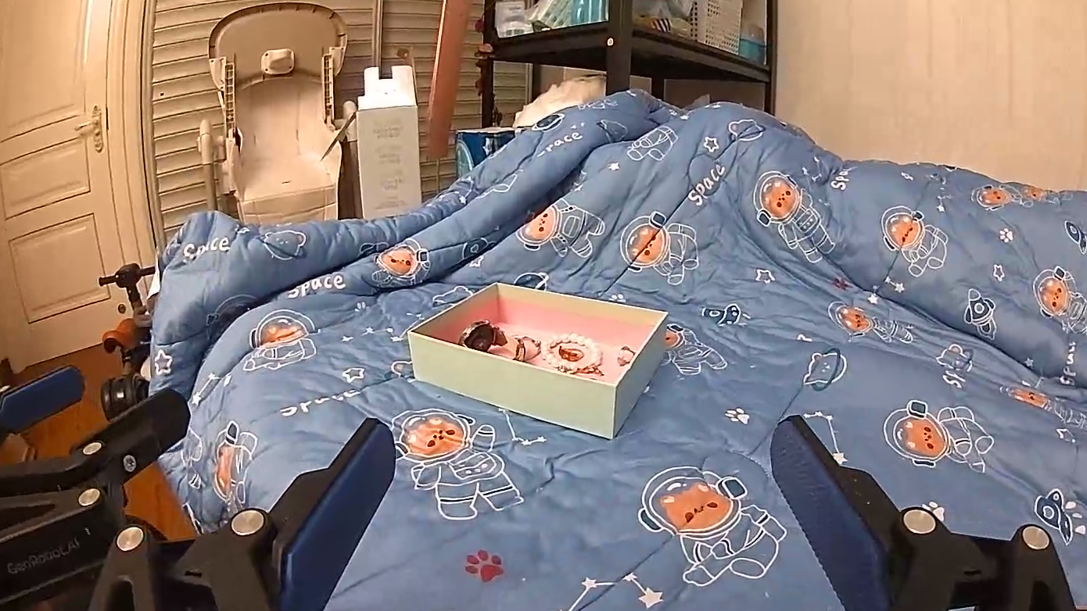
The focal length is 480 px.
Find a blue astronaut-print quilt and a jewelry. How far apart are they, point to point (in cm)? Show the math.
Blue astronaut-print quilt: pixel (557, 609), depth ≈ 20.6 cm
Jewelry: pixel (575, 355), depth ≈ 46.9 cm
Offset in the image plane ≈ 9.7 cm
Depth offset = 46.9 − 20.6 = 26.3 cm
Total distance = √(offset in the image plane² + depth offset²) = √(9.7² + 26.3²) = 28.0 cm
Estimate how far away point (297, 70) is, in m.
1.239
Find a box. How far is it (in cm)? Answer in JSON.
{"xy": [588, 405], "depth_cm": 34.8}
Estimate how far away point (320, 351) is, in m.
0.428
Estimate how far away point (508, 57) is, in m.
1.139
